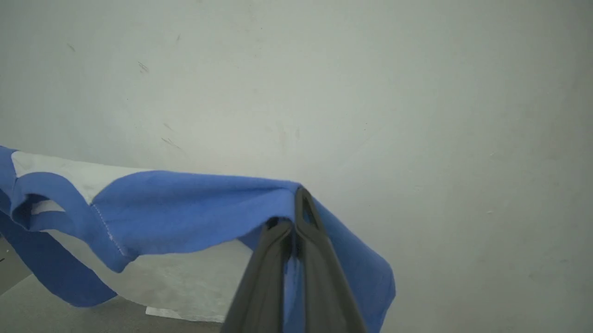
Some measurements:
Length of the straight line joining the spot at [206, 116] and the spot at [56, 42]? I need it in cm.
Roughly 25.8 cm in a straight line.

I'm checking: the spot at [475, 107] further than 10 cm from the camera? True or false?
True.

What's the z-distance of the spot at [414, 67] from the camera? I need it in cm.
The depth is 17.7 cm.

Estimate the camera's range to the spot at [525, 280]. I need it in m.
0.227 m.

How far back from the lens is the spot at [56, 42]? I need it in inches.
It's roughly 11.7 in from the lens.

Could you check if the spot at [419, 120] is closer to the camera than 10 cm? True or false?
False.

